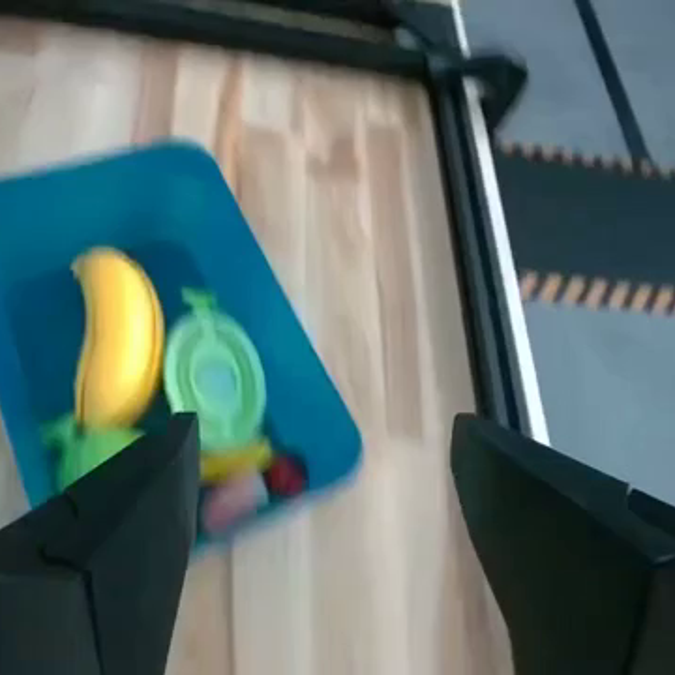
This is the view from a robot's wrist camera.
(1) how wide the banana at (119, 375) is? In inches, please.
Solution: 1.5
